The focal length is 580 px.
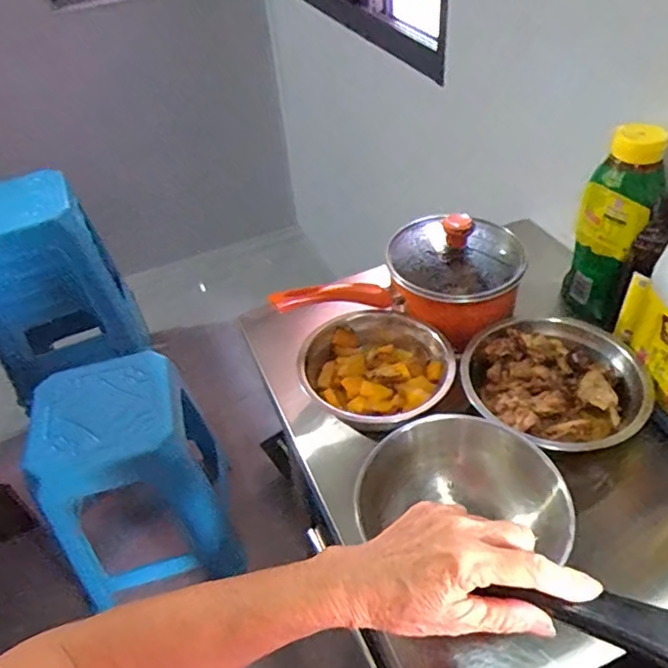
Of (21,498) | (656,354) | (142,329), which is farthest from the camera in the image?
(142,329)

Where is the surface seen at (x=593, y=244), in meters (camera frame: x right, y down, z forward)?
(0.324, -0.111, 0.729)

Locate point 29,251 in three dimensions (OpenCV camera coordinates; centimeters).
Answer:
(-73.8, -19.9, 141.7)

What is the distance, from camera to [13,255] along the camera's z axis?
139.7 cm

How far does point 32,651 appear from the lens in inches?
13.68

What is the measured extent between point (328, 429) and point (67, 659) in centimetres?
148.1

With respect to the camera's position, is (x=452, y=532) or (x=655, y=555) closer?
(x=452, y=532)

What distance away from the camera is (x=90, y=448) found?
112.8 cm

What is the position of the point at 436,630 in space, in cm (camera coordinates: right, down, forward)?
(6.0, 17.3, 34.1)

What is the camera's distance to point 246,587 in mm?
370

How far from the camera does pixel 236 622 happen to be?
352mm

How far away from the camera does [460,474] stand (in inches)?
22.16

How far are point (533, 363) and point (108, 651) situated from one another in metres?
0.504

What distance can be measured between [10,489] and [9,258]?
0.561 meters

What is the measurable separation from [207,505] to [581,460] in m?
1.056

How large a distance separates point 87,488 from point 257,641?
864 mm

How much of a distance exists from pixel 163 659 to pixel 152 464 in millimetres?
833

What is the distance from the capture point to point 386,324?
2.414 feet

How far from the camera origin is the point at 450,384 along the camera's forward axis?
2.112ft

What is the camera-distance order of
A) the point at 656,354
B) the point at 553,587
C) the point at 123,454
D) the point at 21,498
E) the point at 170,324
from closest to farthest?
1. the point at 553,587
2. the point at 656,354
3. the point at 123,454
4. the point at 21,498
5. the point at 170,324

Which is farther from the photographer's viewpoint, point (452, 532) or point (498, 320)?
point (498, 320)

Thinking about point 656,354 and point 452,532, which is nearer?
point 452,532

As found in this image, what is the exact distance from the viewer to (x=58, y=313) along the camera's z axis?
164.4 centimetres
